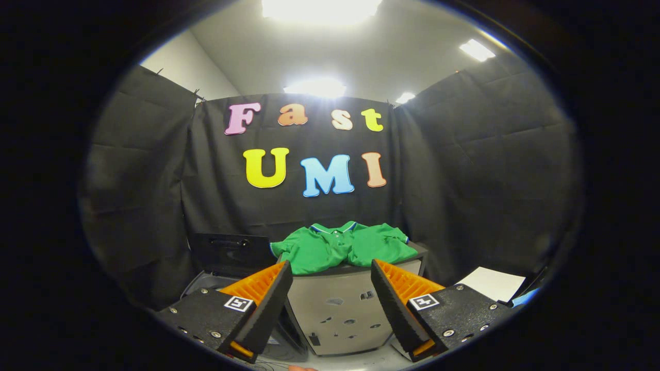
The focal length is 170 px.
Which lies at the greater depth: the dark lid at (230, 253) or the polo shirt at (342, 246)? dark lid
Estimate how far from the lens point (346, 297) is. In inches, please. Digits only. 13.8
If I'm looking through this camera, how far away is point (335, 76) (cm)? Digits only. 221.1
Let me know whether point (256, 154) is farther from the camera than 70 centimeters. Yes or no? yes
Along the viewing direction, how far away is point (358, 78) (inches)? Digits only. 88.8
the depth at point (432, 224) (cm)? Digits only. 97.3
